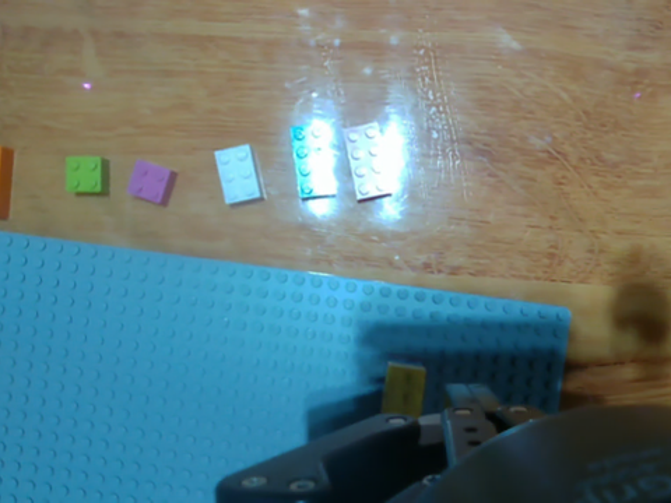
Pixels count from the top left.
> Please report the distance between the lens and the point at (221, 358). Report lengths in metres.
0.291 metres
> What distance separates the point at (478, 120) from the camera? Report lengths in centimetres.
28.6 centimetres
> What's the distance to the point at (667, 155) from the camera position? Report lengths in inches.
11.0 inches
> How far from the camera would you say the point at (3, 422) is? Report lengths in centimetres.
30.1 centimetres
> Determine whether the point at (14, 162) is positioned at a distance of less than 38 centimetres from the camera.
Yes
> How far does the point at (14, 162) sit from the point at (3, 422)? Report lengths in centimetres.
12.1 centimetres
